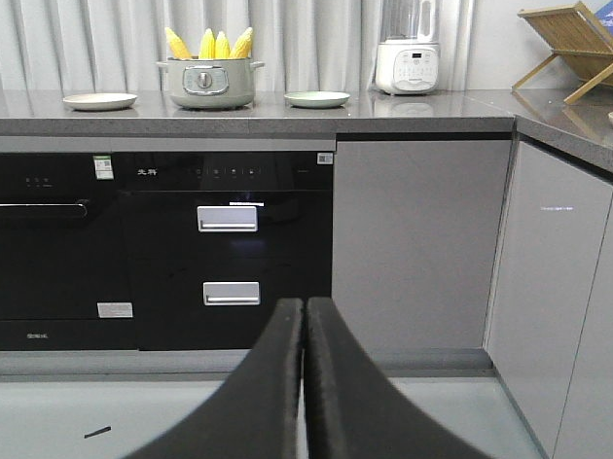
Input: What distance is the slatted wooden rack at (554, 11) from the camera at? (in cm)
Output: It's 142.2 centimeters away.
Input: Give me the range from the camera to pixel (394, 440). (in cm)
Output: Pixel (394, 440) sits about 6.4 centimeters away.
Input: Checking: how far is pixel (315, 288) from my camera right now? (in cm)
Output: Around 143.9 centimeters.
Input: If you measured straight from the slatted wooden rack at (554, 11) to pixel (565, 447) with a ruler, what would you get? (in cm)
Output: 118.6 centimeters or so.
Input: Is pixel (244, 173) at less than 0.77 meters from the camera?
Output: No
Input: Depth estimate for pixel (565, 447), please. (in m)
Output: Close to 1.046 meters.
